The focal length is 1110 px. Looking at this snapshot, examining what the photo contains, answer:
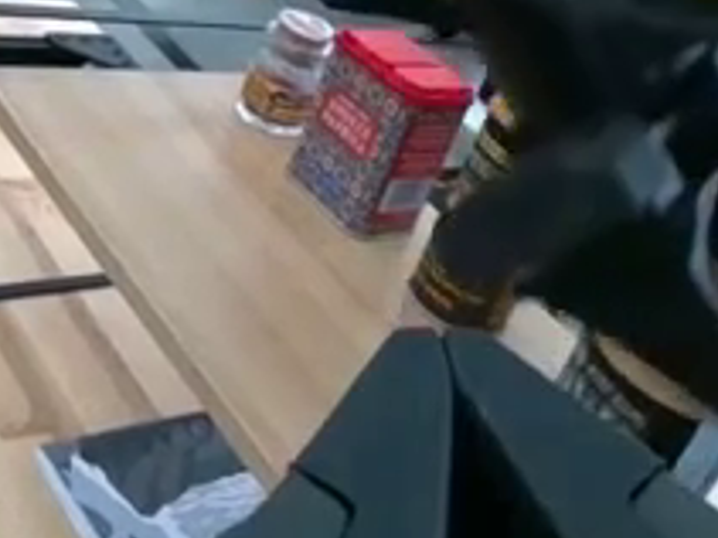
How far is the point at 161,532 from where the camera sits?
0.523 meters

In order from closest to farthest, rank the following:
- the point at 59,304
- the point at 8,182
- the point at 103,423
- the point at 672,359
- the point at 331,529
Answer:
the point at 331,529
the point at 672,359
the point at 103,423
the point at 59,304
the point at 8,182

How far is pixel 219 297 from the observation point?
45.2 cm

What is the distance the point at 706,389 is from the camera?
0.319 metres

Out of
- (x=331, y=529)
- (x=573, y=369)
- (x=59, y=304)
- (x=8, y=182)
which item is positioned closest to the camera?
(x=331, y=529)

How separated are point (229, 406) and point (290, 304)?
76 mm

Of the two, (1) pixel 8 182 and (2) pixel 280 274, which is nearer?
(2) pixel 280 274

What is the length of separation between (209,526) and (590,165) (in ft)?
1.111

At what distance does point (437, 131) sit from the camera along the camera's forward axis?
0.512 m

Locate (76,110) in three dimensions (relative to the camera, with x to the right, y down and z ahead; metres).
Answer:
(-0.137, -0.077, 0.534)

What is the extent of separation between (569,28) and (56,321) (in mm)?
408

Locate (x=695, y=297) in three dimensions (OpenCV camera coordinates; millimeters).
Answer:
(90, 7, 302)

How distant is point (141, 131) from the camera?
543mm

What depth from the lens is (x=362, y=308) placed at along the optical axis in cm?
48.2

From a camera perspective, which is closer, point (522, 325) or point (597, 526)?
point (597, 526)

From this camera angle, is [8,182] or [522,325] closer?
[522,325]

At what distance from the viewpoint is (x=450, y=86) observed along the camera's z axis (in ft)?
1.663

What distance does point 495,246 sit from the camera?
0.275 metres

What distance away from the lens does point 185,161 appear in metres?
0.532

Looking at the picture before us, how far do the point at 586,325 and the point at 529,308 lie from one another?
8.16 inches

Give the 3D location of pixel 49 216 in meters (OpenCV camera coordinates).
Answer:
(-0.198, -0.035, 0.711)

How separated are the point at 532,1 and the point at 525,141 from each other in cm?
4.1
